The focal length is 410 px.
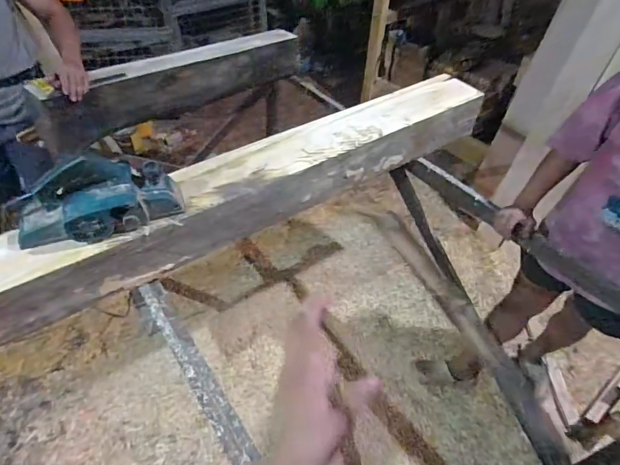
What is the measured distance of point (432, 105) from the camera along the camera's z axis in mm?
1267

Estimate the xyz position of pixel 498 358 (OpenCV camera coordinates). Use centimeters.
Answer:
(68.2, 45.9, 153.1)

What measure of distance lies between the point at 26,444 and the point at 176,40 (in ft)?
7.53

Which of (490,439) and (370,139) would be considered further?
(490,439)

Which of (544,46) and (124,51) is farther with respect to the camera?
(124,51)

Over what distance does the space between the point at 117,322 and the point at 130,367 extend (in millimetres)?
210

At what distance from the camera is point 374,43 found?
8.481 feet

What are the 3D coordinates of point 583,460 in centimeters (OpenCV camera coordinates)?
(93.8, 78.3, 146.3)

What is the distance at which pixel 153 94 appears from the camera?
1.34 metres

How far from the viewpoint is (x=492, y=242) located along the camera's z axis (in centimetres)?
211.1

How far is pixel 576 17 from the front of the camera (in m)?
1.61

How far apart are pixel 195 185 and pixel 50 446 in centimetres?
115.5

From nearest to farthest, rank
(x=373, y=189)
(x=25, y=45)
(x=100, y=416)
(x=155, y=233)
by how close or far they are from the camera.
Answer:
(x=155, y=233), (x=25, y=45), (x=100, y=416), (x=373, y=189)

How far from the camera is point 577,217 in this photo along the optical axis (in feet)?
3.71

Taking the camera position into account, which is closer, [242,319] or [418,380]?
[418,380]

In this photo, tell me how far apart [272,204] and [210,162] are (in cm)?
18.8

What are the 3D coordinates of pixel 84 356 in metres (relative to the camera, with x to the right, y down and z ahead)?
(-0.904, 0.495, 1.600)

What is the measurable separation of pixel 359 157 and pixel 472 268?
114.3cm

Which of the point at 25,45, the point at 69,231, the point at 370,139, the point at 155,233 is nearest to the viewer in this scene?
the point at 69,231

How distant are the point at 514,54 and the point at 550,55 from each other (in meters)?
0.42

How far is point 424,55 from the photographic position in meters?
2.45

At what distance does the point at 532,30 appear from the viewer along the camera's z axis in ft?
6.63

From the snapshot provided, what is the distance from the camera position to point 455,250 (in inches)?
81.62
